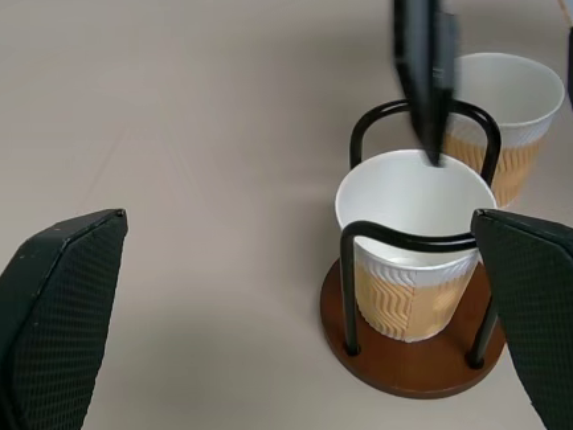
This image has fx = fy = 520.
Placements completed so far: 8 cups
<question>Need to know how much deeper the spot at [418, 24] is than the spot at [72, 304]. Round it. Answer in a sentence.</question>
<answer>Measured from the camera, the spot at [418, 24] sits behind the spot at [72, 304] by 10 cm.</answer>
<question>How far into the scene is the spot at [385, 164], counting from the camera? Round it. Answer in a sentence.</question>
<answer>From the lens, the spot at [385, 164] is about 26 cm away.</answer>
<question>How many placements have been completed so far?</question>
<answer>8 cups have been placed so far.</answer>
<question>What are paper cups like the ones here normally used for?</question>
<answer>They are normally used for serving drinks such as coffee or tea.</answer>
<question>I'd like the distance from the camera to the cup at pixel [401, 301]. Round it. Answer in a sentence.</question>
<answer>Seen from the camera, the cup at pixel [401, 301] lies at a depth of 25 cm.</answer>
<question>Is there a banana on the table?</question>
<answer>No, there isn't.</answer>
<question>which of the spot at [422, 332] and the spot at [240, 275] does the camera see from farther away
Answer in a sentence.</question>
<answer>Of the two, the spot at [422, 332] and the spot at [240, 275], the farther is the spot at [240, 275].</answer>
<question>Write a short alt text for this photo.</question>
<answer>A robot gripper's view of paper cups and a wooden-based stand with black rails on a pale surface.</answer>
